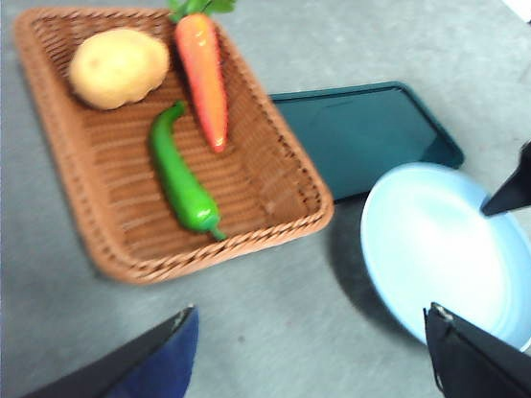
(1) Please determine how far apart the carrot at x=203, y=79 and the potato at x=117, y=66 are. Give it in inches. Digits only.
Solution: 3.1
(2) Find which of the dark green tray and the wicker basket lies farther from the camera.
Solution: dark green tray
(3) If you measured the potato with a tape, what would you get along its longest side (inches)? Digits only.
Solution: 3.8
